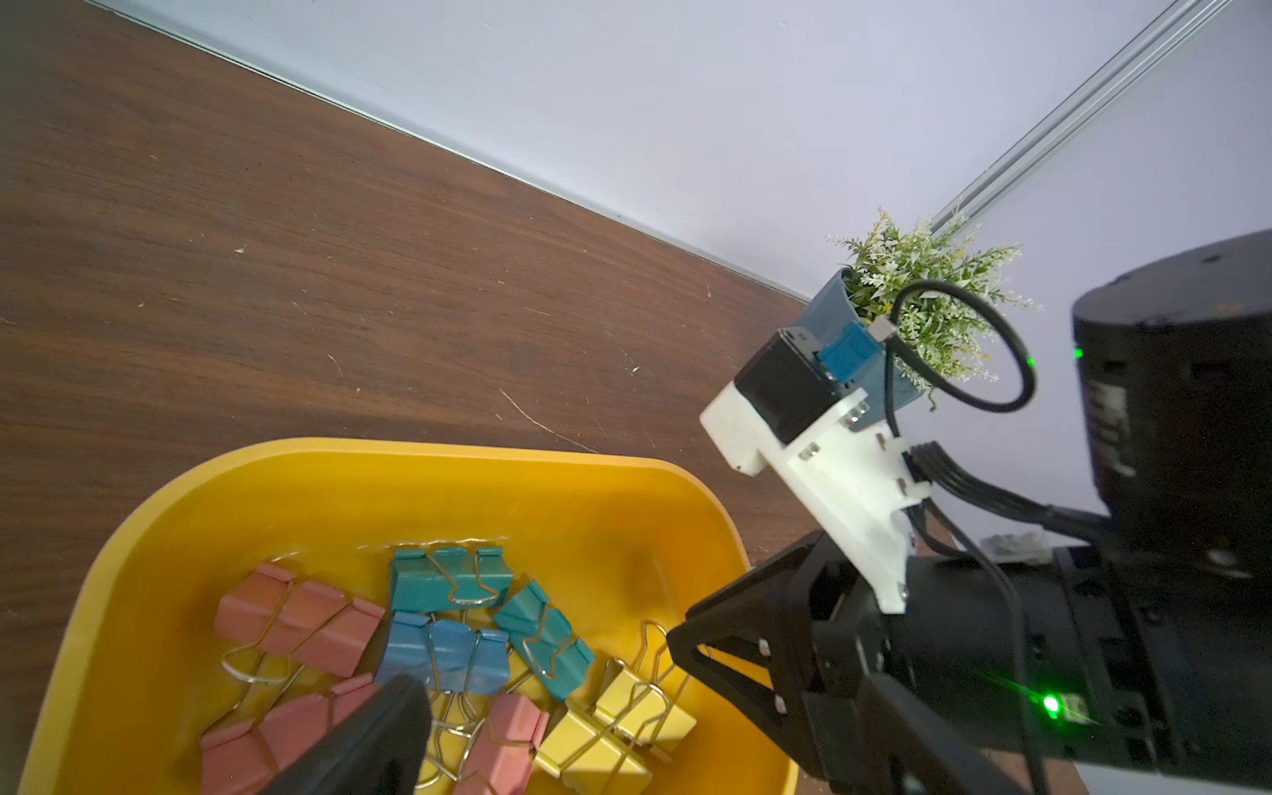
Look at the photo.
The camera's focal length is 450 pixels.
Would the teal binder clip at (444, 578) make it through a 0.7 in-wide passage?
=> No
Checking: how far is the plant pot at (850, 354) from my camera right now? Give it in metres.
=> 0.150 m
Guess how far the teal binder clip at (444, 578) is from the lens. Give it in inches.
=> 8.2 in
